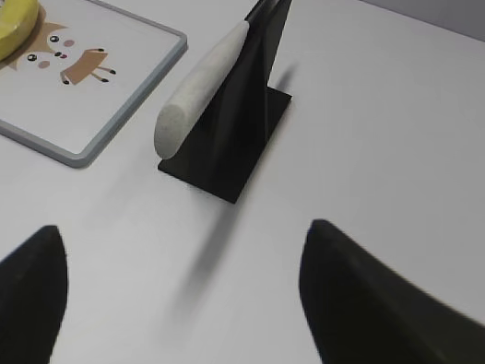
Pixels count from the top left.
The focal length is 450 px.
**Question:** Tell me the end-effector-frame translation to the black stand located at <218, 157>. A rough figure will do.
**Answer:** 3 centimetres right / 8 centimetres down / 26 centimetres forward.

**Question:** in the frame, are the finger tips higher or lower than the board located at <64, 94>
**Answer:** Lower.

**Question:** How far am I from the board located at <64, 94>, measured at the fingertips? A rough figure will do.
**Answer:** About 36 centimetres.

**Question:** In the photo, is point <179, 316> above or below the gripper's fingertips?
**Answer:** Below.

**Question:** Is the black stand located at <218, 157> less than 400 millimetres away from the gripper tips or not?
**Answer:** Yes.

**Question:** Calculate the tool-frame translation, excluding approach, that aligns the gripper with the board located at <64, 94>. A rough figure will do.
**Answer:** 12 centimetres left / 5 centimetres down.

